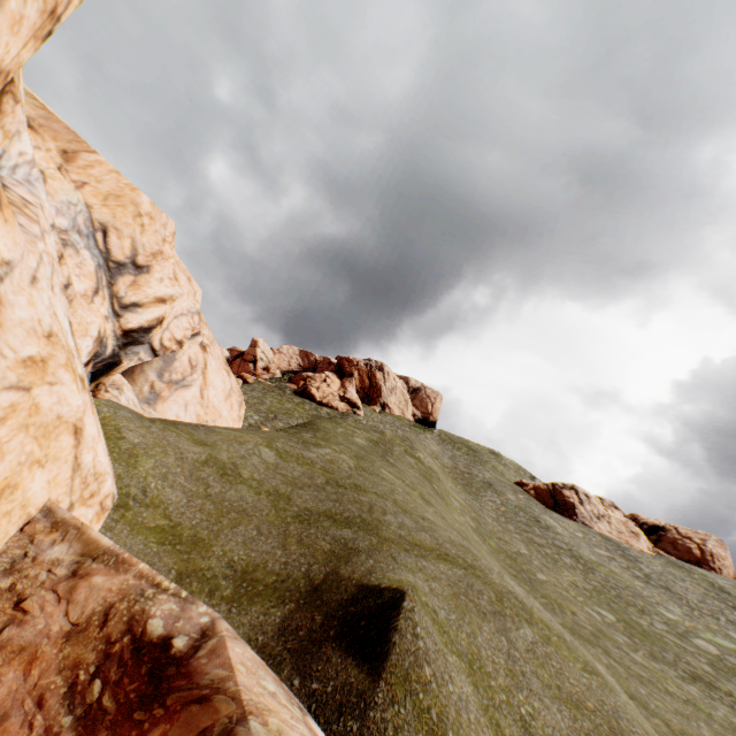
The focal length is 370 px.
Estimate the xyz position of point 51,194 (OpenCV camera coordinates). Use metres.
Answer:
(-7.86, -4.29, 9.12)

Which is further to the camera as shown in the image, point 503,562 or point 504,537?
point 504,537

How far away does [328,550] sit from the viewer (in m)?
8.87

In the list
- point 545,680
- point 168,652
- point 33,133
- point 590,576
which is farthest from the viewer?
point 590,576

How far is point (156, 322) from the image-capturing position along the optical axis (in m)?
12.8

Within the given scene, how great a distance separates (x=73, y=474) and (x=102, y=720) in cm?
402

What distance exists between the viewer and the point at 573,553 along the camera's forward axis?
29.5 meters

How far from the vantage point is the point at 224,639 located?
14.6 ft

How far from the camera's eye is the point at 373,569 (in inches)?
314

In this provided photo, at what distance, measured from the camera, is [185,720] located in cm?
348

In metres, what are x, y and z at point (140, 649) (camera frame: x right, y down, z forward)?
(-2.64, 3.27, 4.28)

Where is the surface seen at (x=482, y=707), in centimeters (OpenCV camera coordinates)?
(175, 519, 562)

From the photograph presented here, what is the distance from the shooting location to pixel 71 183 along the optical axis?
10.7m

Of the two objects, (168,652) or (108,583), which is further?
(108,583)

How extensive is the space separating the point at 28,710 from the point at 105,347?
909 cm

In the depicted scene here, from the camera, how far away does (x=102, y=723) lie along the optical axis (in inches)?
141

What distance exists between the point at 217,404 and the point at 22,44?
59.6 feet

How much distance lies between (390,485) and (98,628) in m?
12.8

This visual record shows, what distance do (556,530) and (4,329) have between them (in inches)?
1567

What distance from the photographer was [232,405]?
22.8 m

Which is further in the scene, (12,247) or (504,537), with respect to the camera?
(504,537)

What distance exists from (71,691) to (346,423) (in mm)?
27106

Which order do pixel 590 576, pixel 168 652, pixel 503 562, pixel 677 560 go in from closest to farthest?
pixel 168 652 < pixel 503 562 < pixel 590 576 < pixel 677 560
